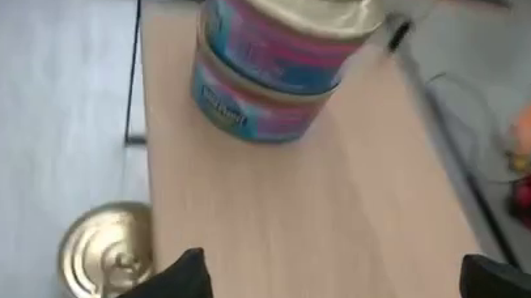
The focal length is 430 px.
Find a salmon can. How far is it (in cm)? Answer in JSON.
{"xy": [294, 16], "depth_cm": 18.5}
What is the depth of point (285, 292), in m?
0.207
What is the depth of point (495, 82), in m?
2.555
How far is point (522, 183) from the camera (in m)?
1.999
